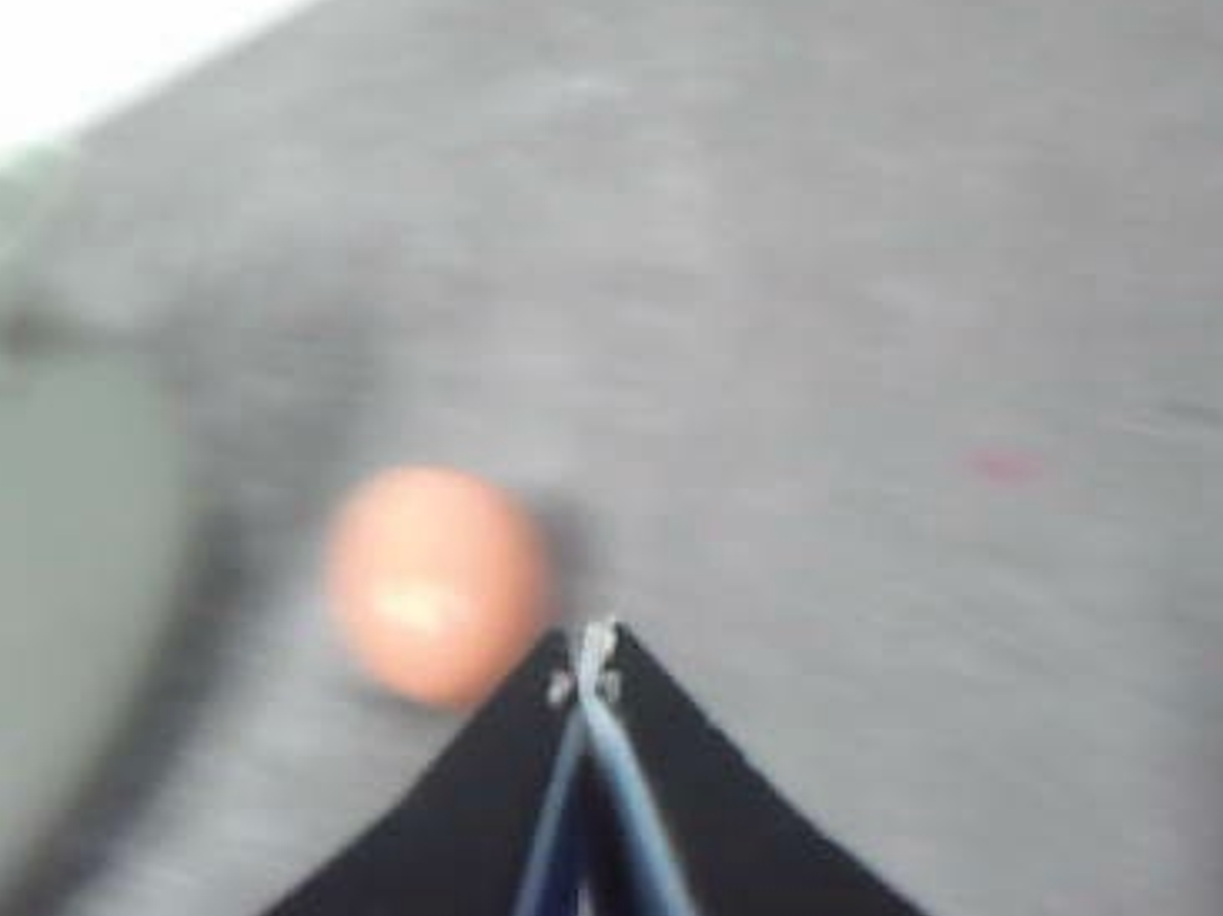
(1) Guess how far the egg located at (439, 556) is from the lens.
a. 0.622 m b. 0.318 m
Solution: b. 0.318 m
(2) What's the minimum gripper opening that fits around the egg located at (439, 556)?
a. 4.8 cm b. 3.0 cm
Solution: a. 4.8 cm
